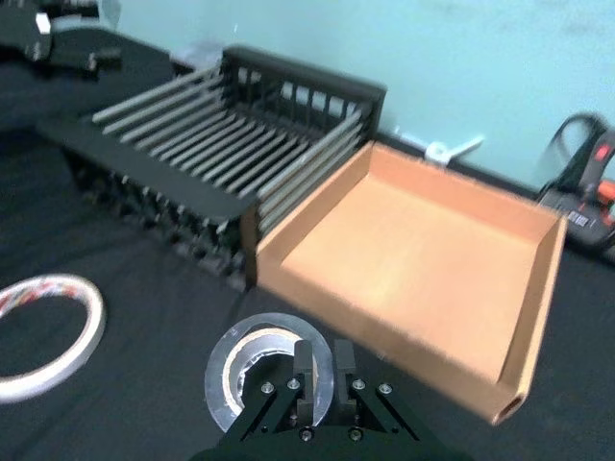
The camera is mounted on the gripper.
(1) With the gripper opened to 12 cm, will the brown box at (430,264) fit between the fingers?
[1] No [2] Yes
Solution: [1] No
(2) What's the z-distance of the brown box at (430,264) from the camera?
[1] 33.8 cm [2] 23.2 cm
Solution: [1] 33.8 cm
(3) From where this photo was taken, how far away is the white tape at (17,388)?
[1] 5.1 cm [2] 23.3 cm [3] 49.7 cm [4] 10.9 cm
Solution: [2] 23.3 cm
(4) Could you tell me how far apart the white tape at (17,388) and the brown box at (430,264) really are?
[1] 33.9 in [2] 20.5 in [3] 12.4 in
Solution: [3] 12.4 in
